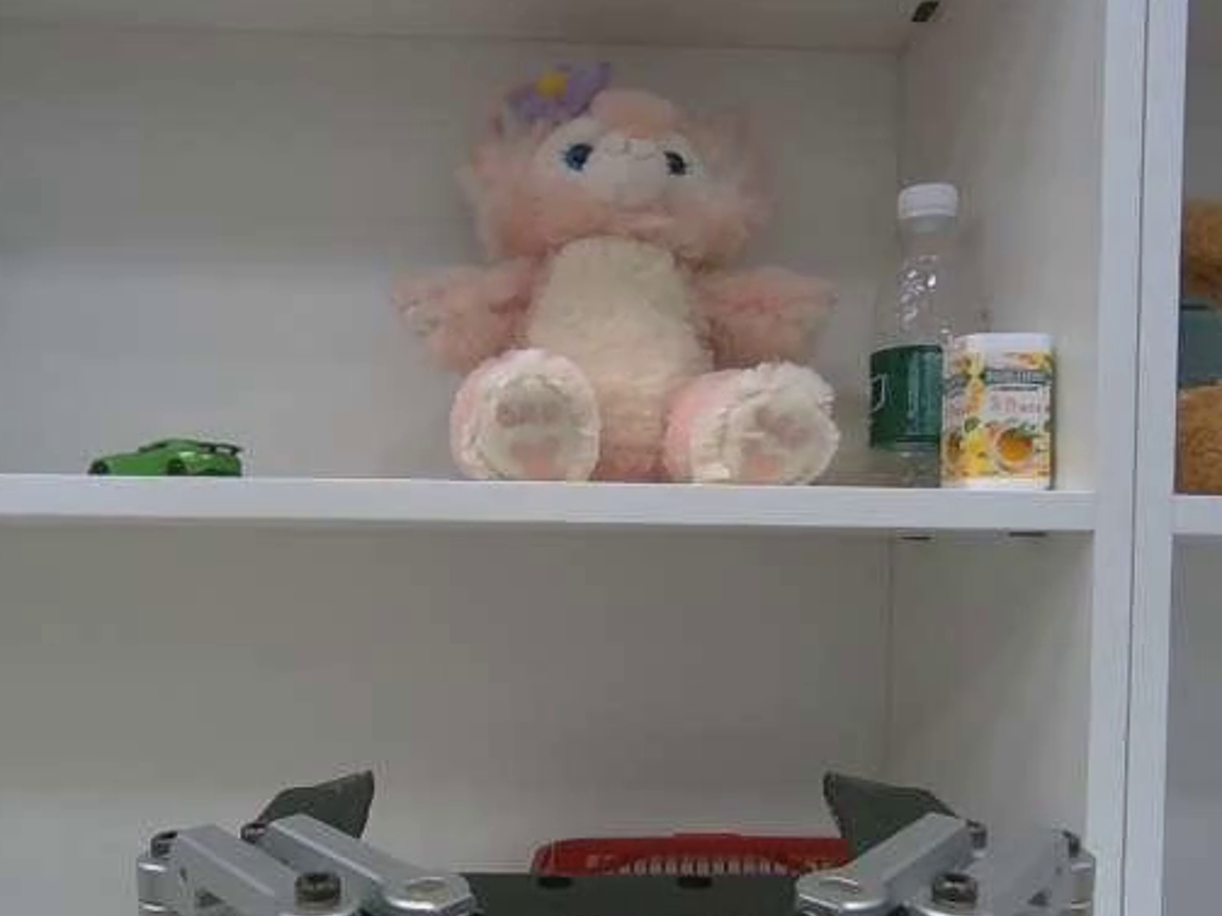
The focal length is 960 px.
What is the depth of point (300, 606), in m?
0.656
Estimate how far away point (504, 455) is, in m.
0.443
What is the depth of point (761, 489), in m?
0.429
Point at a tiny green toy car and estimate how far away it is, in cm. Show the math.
Position in the image: (166, 458)
Edge pixels: (95, 458), (241, 458)
Span in the image = 241 - 95 = 146 px
Actual span: about 7.9 cm
Distance from the camera = focal length * actual span / span in the image = 960 * 7.9 / 146 = 51.9 cm
